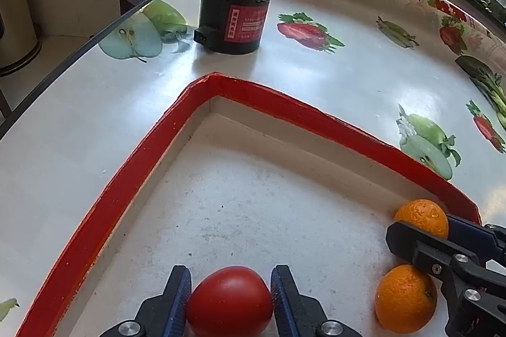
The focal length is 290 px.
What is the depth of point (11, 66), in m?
1.224
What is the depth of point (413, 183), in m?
0.159
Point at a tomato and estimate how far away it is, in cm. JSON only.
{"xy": [230, 304], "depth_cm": 9.7}
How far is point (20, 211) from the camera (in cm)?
12.5
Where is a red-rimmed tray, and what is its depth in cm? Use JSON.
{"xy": [132, 192], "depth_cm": 12.9}
